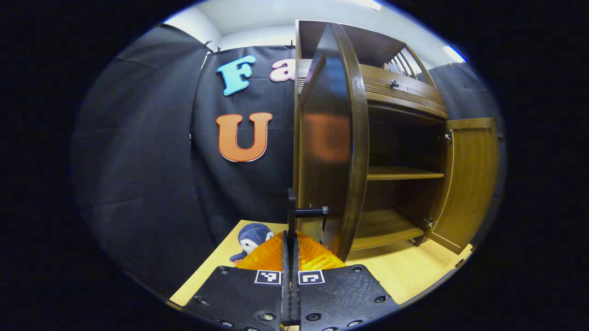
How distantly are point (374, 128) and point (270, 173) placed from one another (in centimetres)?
57.5

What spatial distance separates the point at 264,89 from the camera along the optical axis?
2.301 ft

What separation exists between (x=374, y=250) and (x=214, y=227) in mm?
867

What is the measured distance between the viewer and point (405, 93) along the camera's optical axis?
0.278 metres

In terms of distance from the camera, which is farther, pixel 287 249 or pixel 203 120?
pixel 203 120

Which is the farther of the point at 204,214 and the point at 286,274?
the point at 204,214

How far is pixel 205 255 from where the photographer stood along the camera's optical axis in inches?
24.66

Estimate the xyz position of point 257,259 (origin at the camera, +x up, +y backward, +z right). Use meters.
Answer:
(-0.074, -0.084, -0.026)

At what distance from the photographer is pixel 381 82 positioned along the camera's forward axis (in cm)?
28.5

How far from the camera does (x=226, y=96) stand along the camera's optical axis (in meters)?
0.690

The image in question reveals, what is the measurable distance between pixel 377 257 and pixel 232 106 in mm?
1047

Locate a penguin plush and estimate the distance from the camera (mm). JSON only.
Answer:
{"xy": [251, 237], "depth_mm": 306}

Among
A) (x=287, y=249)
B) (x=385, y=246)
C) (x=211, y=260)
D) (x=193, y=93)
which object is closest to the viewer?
(x=287, y=249)

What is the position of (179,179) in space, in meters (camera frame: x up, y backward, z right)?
(-0.059, -0.565, -0.563)

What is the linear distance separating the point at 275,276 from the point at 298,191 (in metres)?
0.282

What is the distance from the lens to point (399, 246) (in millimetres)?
412

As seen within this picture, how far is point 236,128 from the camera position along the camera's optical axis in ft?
2.327

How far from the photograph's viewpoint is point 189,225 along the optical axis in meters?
0.585
